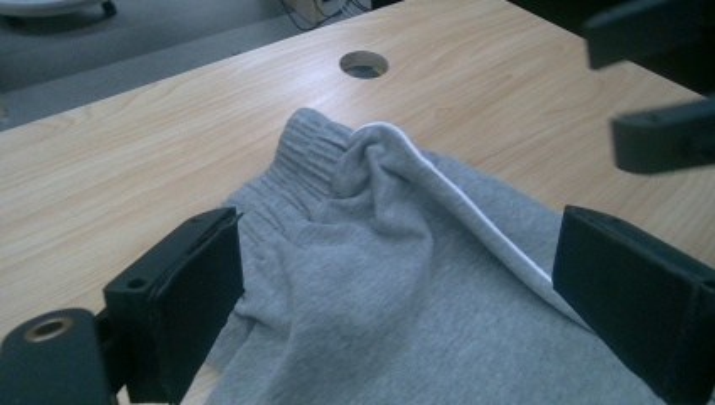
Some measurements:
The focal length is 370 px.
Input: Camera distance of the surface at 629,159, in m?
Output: 0.12 m
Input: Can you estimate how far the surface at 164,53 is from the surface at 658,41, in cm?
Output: 158 cm
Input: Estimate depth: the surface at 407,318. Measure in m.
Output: 0.18 m
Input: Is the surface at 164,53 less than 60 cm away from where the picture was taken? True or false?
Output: false
